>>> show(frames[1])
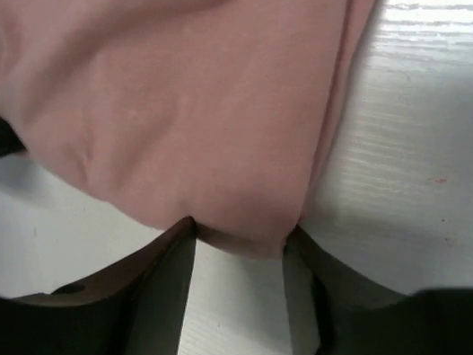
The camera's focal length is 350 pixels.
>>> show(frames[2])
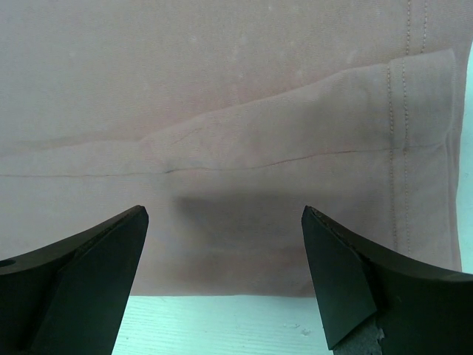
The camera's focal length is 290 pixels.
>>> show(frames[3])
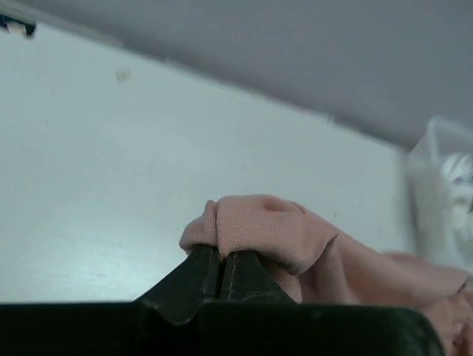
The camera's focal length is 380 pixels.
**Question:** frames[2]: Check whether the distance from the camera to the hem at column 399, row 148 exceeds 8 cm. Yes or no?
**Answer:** Yes.

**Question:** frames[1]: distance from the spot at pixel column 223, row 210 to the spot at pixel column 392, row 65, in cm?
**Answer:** Roughly 8.1 cm.

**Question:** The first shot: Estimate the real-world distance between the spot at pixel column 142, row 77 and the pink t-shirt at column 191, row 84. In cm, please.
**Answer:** Looks like 2.5 cm.

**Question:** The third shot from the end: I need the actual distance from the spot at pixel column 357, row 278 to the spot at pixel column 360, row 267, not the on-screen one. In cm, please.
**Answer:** My estimate is 5.5 cm.

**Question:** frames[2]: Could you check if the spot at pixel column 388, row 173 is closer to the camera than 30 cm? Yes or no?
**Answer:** Yes.

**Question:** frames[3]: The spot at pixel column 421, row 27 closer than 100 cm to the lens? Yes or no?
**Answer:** Yes.

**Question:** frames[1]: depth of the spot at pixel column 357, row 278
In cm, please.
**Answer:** Its depth is about 8.2 cm.

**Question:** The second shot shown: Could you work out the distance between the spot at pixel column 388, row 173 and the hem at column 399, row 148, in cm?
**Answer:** 1.4 cm or so.

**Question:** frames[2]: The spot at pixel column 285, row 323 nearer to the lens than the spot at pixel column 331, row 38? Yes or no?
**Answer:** No.

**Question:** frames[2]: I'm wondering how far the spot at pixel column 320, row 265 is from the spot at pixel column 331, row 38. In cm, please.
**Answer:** Best guess: 10.7 cm.

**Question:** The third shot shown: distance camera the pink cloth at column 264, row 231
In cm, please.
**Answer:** The pink cloth at column 264, row 231 sits about 12.7 cm away.

